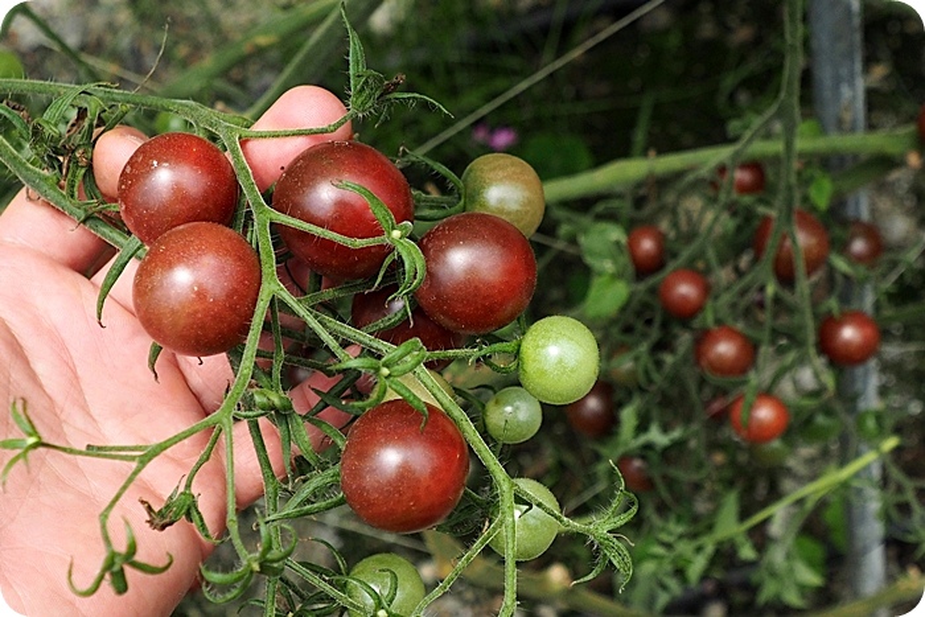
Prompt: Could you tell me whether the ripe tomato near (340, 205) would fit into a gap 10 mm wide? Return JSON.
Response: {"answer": false}

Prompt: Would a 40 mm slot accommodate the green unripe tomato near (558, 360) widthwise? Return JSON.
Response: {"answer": true}

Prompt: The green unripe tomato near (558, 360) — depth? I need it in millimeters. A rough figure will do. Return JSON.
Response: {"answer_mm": 303}

